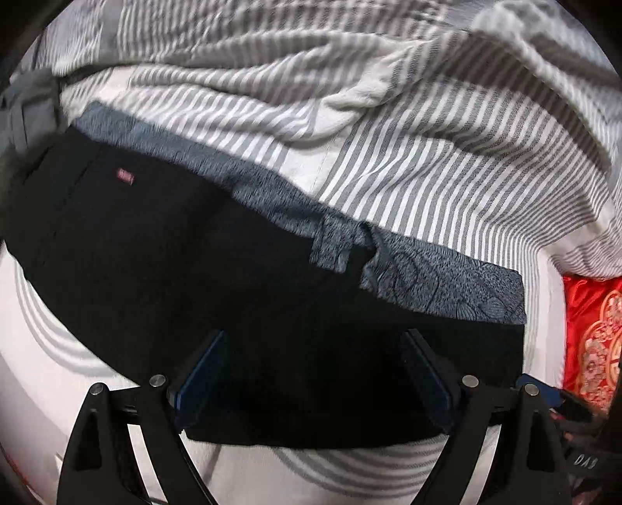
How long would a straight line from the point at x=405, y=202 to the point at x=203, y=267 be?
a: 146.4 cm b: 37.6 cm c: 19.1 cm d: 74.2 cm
c
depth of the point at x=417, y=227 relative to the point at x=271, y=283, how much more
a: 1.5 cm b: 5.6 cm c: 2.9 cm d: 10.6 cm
b
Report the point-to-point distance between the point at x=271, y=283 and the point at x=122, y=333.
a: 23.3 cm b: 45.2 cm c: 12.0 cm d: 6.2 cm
c
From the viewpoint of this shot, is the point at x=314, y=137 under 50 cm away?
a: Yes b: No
a
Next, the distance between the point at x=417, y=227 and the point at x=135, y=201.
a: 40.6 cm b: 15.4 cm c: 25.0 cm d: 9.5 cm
c
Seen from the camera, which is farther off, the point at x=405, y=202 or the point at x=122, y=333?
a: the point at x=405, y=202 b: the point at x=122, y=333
a
